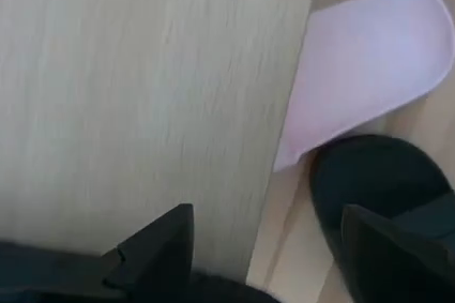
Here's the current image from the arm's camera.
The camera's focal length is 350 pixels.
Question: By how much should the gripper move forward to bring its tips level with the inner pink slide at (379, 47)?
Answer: around 0.151 m

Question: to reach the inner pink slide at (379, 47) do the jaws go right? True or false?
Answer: true

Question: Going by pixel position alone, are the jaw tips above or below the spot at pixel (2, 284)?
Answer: above

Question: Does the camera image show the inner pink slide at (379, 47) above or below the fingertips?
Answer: above

